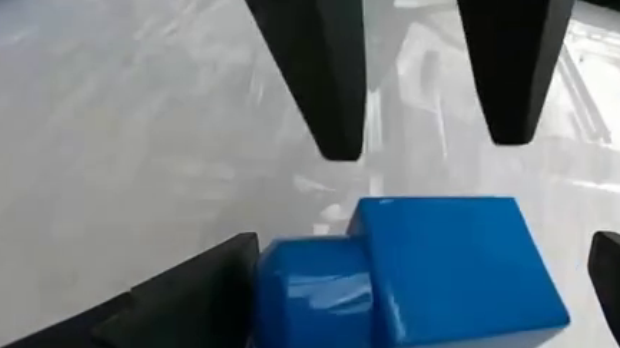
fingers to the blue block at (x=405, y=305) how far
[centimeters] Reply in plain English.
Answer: roughly 2.8 cm
